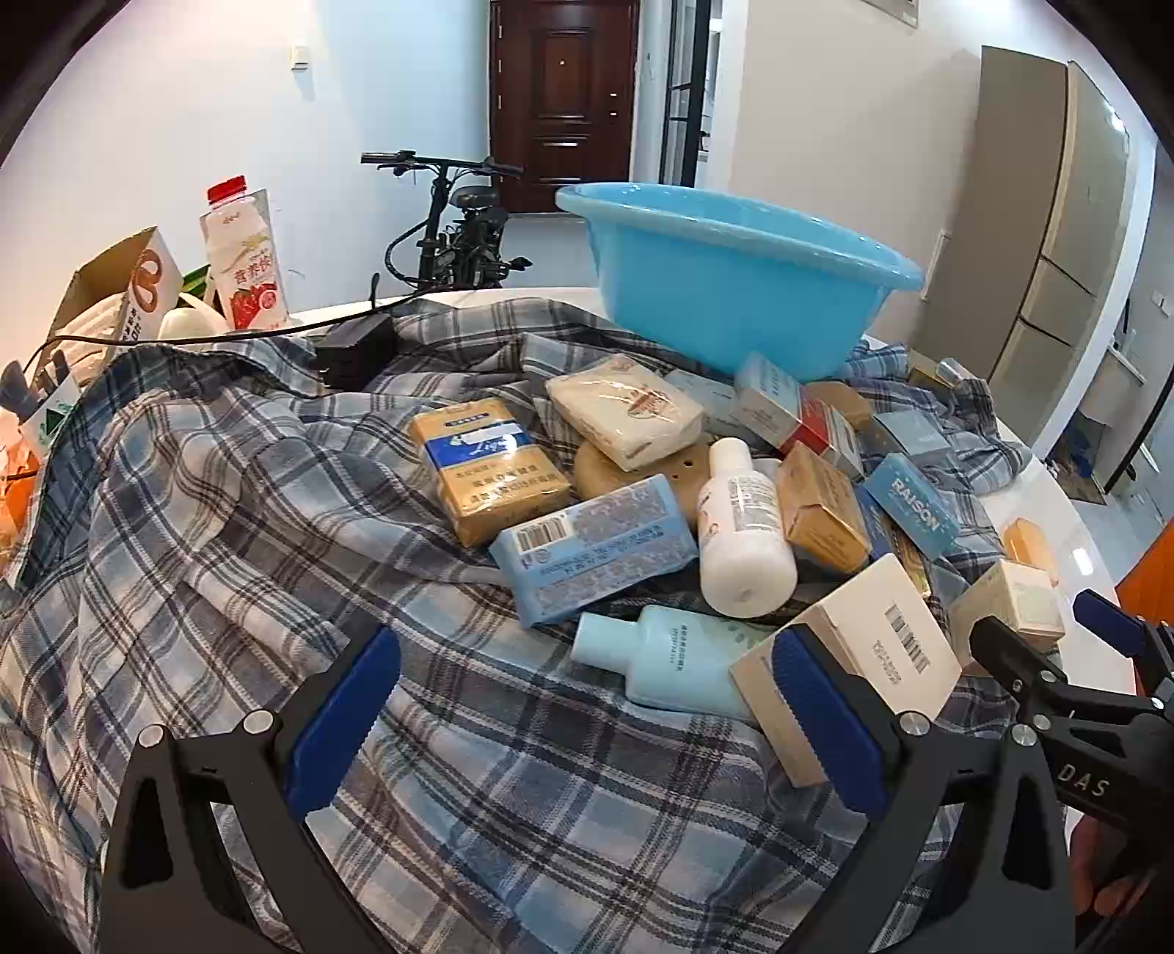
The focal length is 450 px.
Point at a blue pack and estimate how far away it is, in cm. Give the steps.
Location: (596, 548)
Edge pixels: (509, 584), (681, 512)
Apparent size = √((681 − 509)² + (584 − 512)²) = 186 px
True size ≈ 7.7 cm
Distance from the camera = focal length × true size ÷ apparent size = 450 × 7.7 ÷ 186 = 18.6 cm
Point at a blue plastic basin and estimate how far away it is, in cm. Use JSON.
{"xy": [715, 276], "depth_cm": 23.4}
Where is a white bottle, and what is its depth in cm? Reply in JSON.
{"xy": [748, 561], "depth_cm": 15.9}
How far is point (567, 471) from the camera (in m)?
0.25
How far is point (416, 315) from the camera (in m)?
0.33
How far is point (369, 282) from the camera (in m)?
1.39
